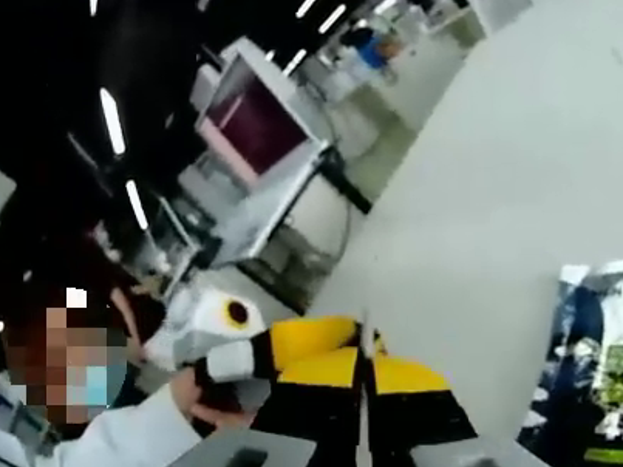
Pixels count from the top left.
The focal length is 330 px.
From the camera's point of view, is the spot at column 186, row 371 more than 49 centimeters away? no
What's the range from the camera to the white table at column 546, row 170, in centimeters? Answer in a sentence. The camera is separated from the white table at column 546, row 170 by 26.7 centimeters.
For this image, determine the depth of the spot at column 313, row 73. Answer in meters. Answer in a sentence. The distance between the lens and the spot at column 313, row 73 is 4.184 meters.
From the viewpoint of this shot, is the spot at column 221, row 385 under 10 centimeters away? no
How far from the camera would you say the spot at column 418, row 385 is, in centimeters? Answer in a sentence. The distance from the camera to the spot at column 418, row 385 is 8.3 centimeters.
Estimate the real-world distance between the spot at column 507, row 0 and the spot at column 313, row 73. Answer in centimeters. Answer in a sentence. The spot at column 507, row 0 and the spot at column 313, row 73 are 337.5 centimeters apart.
